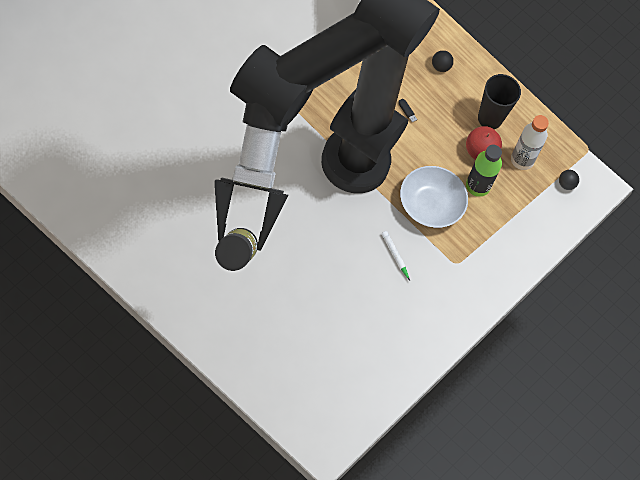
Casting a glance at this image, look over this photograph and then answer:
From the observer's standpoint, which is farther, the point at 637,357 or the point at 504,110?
the point at 637,357

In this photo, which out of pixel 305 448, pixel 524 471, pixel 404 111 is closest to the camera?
pixel 305 448

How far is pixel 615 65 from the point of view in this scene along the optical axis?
577.4 cm

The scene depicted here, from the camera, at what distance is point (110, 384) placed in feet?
17.167

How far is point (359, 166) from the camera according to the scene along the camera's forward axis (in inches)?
188.09

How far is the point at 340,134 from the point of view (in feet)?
15.418

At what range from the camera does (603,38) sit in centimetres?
580.1

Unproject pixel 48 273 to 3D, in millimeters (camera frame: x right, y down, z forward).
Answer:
(-571, 70, 5321)

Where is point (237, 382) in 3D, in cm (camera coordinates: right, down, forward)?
(-15.0, 25.9, 461.0)

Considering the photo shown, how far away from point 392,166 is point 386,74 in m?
0.485

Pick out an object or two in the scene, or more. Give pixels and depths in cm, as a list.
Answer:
- ball (442, 61): 493.5 cm

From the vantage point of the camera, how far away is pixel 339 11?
16.388ft

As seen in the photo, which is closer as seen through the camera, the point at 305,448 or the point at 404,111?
the point at 305,448

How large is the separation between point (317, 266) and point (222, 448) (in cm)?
63.5

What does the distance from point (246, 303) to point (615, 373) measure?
108.5cm

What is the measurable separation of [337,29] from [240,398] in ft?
2.445

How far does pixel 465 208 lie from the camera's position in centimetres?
480.7

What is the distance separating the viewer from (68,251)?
468.4 cm
